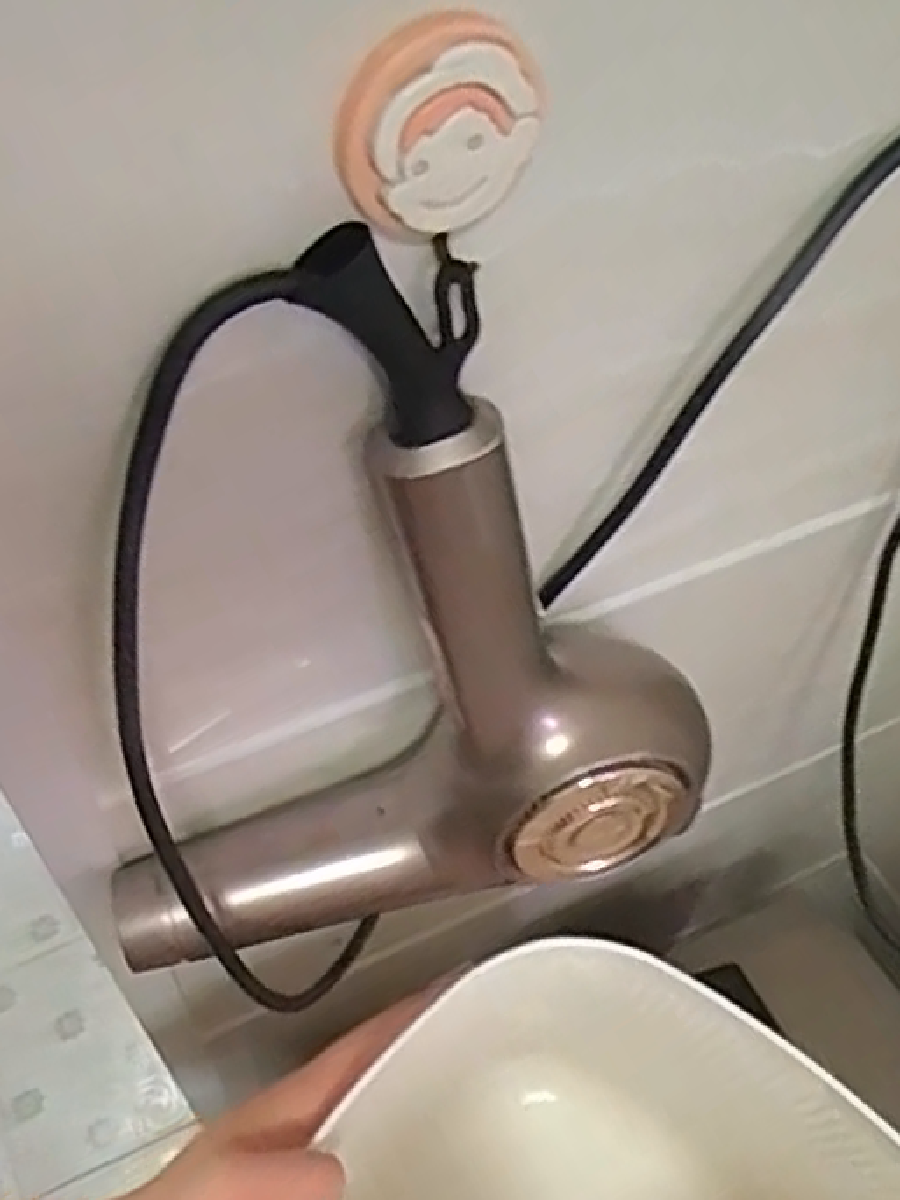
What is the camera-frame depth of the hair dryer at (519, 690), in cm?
34.7
